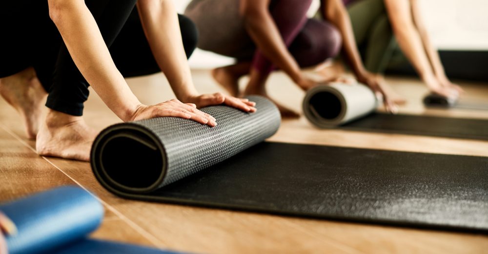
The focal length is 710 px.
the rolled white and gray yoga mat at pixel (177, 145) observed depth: 63.7 in.
